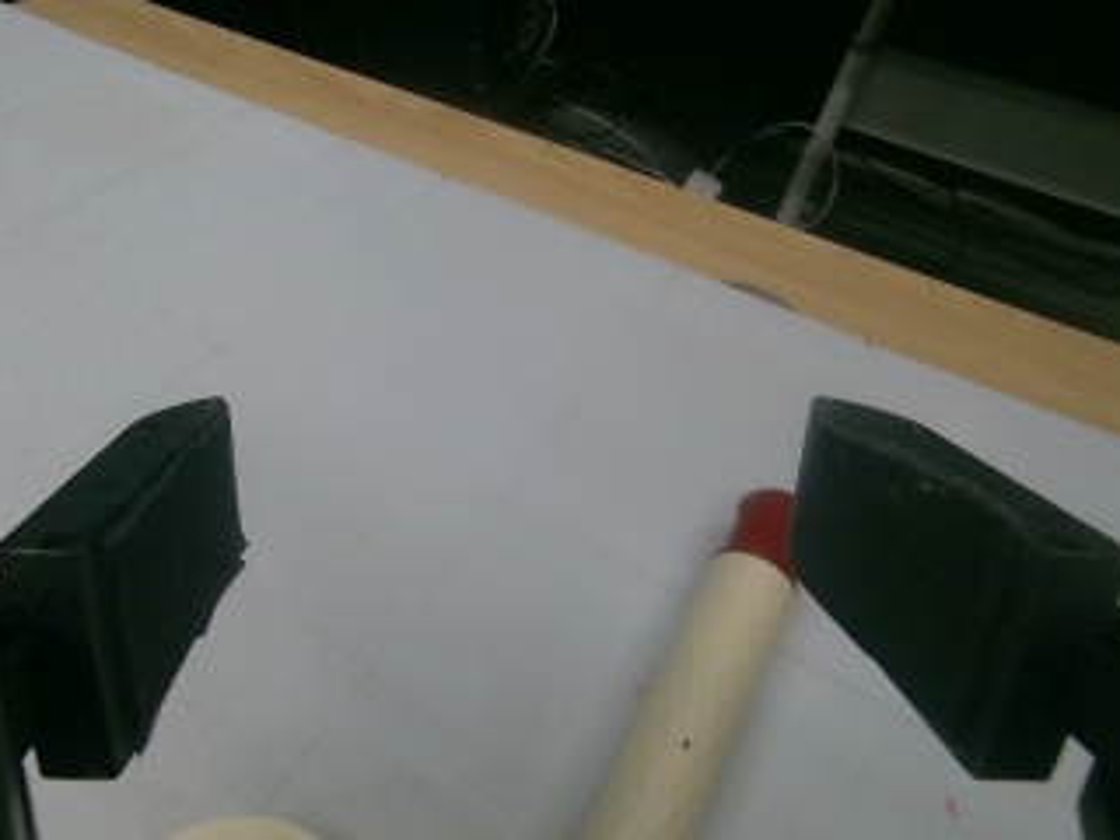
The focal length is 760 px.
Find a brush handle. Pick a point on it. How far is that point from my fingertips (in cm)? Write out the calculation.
Where the fingertips would meet: at (513, 464), depth ≈ 11.2 cm
Brush handle: at (670, 768), depth ≈ 17.6 cm
Forward = object depth − fingertip depth = 17.6 − 11.2 = 6.4 cm
Right of the fingertips ≈ 4.2 cm
Down from the fingertips ≈ 7.4 cm
Straight-line distance = √(forward² + right² + down²) = √(6.4² + 4.2² + 7.4²) = 10.6 cm
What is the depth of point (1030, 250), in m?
1.587
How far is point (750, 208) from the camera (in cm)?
158.6
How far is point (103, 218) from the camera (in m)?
0.327
